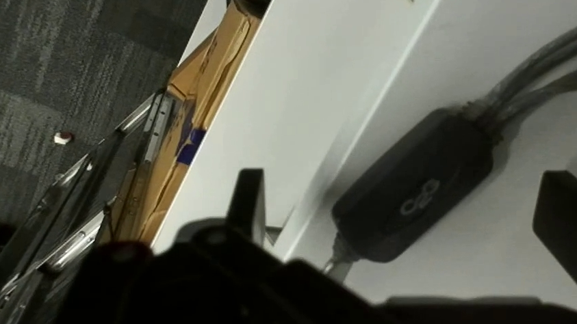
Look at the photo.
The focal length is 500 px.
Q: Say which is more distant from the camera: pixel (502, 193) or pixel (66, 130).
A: pixel (66, 130)
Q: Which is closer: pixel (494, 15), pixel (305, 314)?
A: pixel (305, 314)
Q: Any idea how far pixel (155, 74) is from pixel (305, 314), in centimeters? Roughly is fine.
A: 168 centimeters
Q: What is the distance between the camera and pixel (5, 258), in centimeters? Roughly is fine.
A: 112 centimeters
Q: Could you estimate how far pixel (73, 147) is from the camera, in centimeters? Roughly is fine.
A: 174 centimeters
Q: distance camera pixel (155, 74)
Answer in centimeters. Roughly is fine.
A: 168 centimeters
